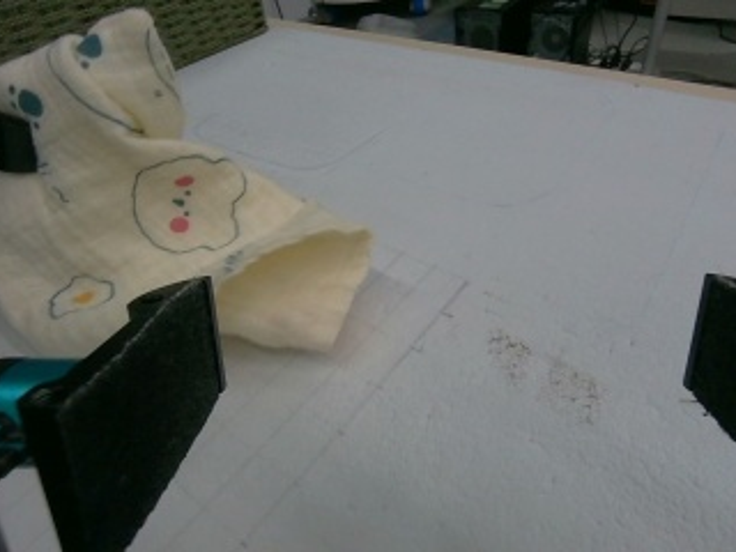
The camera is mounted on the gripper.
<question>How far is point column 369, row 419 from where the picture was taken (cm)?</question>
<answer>I'd estimate 19 cm.</answer>
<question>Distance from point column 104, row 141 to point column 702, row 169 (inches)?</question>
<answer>Looks like 12 in.</answer>
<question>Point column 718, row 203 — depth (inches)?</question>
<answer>Somewhere near 10 in.</answer>
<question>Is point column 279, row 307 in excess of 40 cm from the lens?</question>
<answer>No.</answer>
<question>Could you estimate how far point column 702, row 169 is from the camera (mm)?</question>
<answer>Roughly 284 mm from the viewpoint.</answer>
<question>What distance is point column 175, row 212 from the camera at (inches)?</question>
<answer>About 9 in.</answer>
